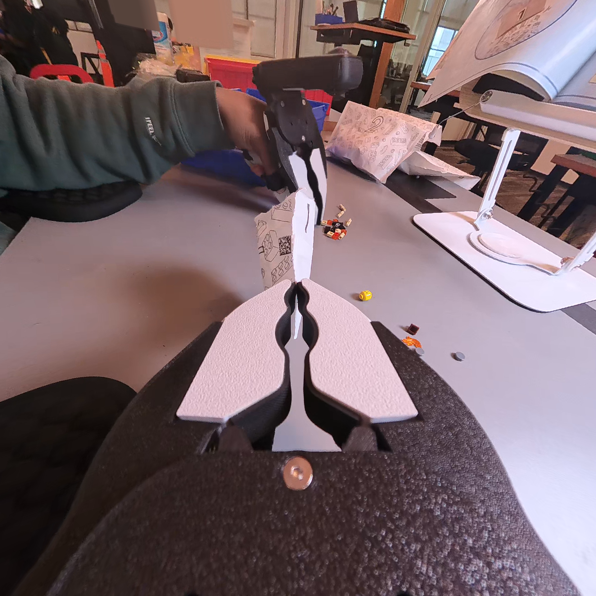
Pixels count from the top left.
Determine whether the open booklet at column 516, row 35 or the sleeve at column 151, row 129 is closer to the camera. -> The open booklet.
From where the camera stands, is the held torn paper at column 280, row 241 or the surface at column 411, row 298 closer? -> The held torn paper at column 280, row 241.
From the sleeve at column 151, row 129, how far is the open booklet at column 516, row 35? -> 405 mm.
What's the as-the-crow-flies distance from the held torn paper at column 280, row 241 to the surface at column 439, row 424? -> 120 mm.
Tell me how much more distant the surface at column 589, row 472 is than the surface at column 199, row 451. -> 107 mm.
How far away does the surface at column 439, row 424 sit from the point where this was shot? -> 62 mm.
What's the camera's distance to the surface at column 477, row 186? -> 2431 mm.
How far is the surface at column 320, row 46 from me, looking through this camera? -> 4480 mm.
